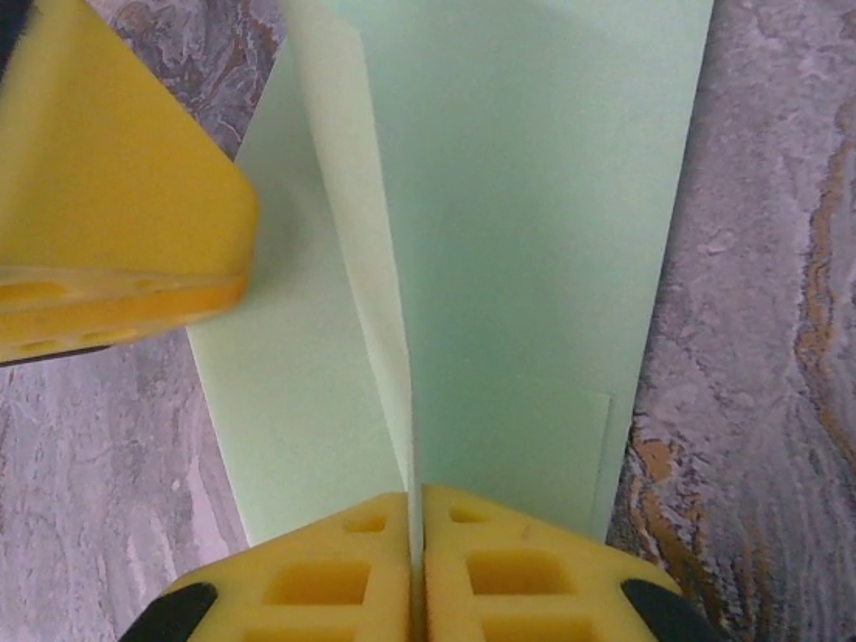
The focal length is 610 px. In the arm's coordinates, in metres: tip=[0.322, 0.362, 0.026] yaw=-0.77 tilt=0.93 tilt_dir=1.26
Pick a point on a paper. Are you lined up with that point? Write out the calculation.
Paper: at (498, 70)
Where the gripper would land if it went straight down: (443, 517)
Gap right in the image ~ 0.019 m
Gap up in the image ~ 0.078 m
Image right, in the arm's axes = (cos(yaw), sin(yaw)) = (cos(-0.77), sin(-0.77)) = (0.718, -0.696)
Image up, in the arm's axes = (-sin(yaw), cos(yaw)) = (0.696, 0.718)
Move = gap right * image right + gap up * image up = 0.019 * (0.718, -0.696) + 0.078 * (0.696, 0.718) = (0.068, 0.043) m
Goal = tip + move = (0.322, 0.362) + (0.068, 0.043) = (0.390, 0.405) m
Length of the move = sqrt(0.068**2 + 0.043**2) = 0.080 m
Lined up (within 0.02 m)? 0.080 >= 0.02, so no
